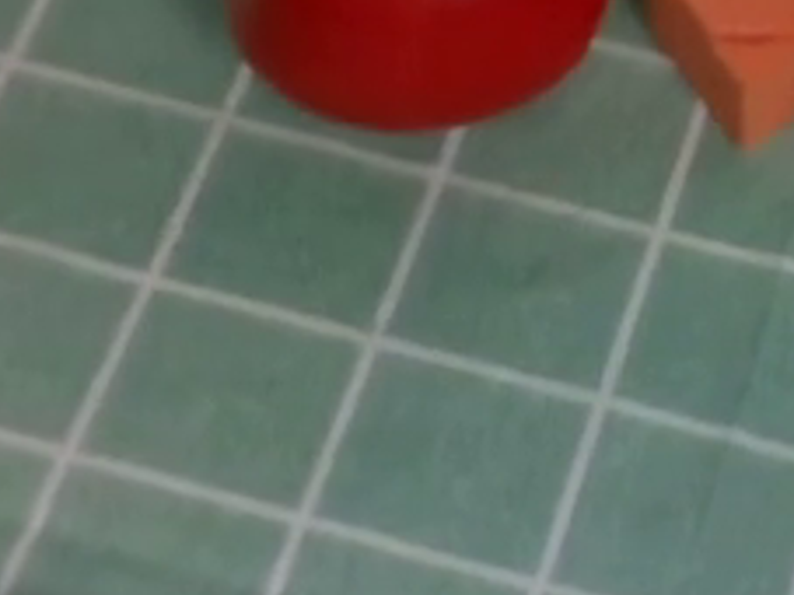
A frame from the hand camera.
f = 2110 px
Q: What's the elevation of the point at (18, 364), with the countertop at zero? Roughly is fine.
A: About 0.00 m
